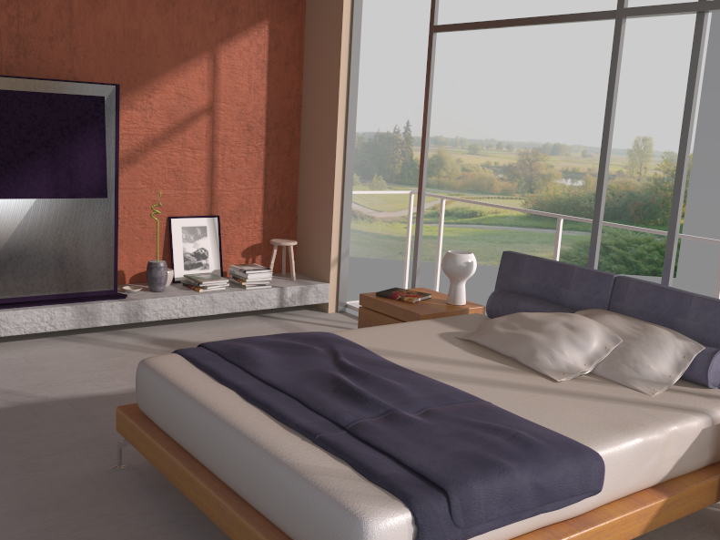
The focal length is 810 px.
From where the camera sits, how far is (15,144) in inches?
219

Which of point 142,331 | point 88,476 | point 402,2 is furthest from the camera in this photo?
point 402,2

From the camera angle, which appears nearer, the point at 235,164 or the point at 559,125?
the point at 235,164

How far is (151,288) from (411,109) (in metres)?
18.0

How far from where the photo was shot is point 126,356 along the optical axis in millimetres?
5615

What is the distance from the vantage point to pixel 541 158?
23.4 meters

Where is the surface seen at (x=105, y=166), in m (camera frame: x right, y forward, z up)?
(-1.86, 5.95, 0.76)

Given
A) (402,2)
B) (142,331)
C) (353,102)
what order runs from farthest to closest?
(402,2), (353,102), (142,331)

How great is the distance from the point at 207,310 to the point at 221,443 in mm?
3552

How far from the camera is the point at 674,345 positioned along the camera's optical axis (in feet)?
12.4

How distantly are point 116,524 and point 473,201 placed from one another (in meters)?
4.34

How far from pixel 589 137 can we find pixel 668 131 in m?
2.24

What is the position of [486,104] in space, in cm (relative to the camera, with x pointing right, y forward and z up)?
(364, 2326, 476)

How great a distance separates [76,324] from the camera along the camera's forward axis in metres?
5.88

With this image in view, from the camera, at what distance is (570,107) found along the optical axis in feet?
75.9

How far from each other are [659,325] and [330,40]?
4.07 m

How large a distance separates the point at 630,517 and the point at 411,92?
2120 centimetres

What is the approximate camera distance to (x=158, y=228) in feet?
22.1

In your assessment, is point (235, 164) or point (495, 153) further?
point (495, 153)

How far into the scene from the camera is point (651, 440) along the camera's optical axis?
10.3 feet

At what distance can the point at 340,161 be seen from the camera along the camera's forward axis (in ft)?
22.9

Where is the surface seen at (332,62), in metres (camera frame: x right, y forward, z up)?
(-0.23, 6.90, 1.76)

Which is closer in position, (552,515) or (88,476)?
(552,515)
